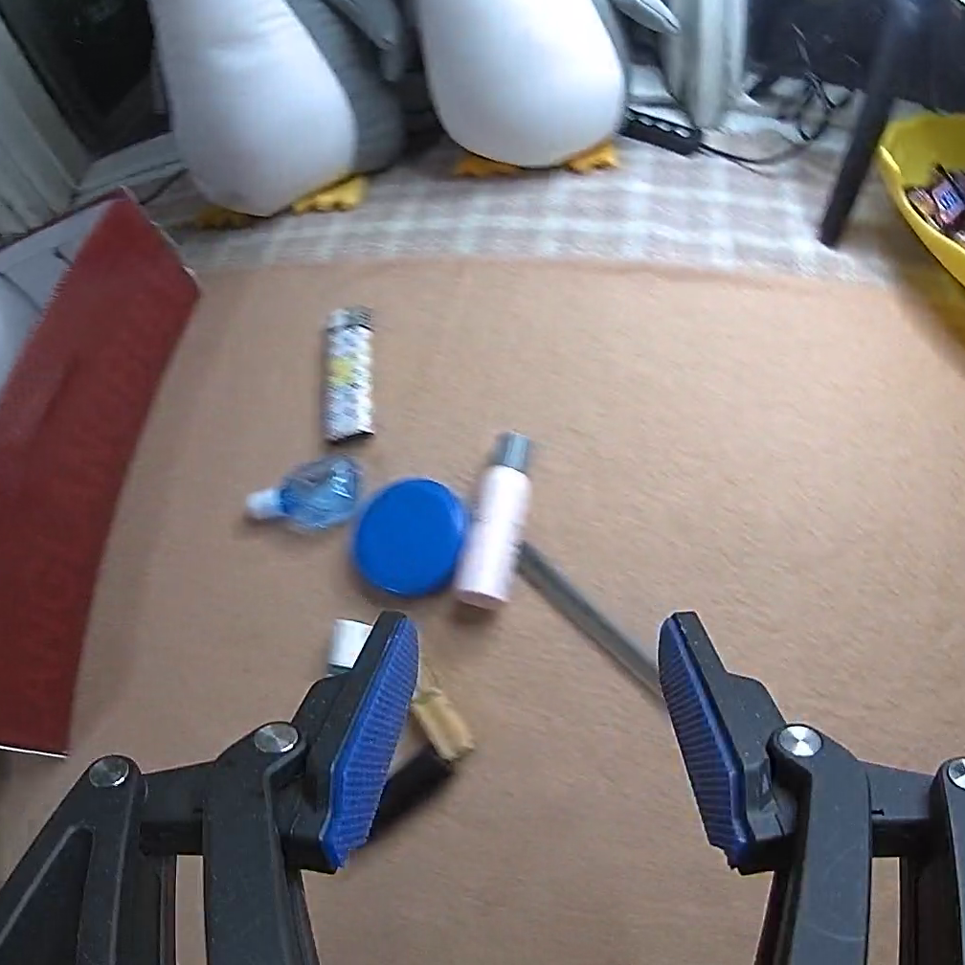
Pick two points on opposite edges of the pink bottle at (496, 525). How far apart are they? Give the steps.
Physical size ≈ 7.5 cm
Opposite edges: (475, 609), (520, 435)
Size in the image = √((520 - 475)² + (609 - 435)²) = 180 px
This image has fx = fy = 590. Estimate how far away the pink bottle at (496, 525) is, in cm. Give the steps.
Depth = focal length × physical size / size in the image = 590 × 7.5 / 180 = 24.6 cm
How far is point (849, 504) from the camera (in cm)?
22.7
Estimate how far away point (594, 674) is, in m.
0.214
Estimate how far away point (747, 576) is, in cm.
22.1
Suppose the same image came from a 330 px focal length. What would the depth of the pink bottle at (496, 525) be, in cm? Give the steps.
Depth = focal length × physical size / size in the image = 330 × 7.5 / 180 = 13.8 cm
